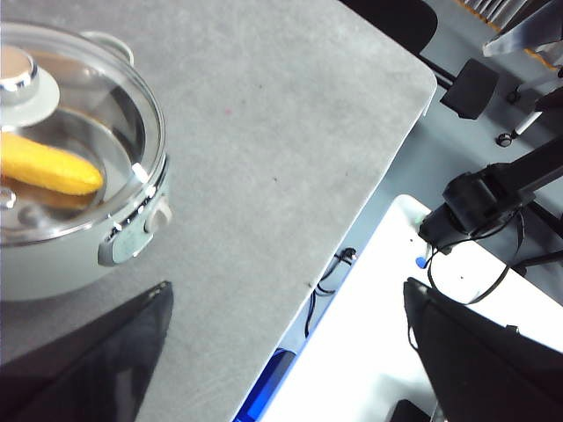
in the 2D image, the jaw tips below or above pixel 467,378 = above
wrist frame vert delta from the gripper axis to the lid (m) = 0.034 up
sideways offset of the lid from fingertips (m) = 0.229 left
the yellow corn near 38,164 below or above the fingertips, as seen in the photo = above
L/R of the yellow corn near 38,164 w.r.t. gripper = left
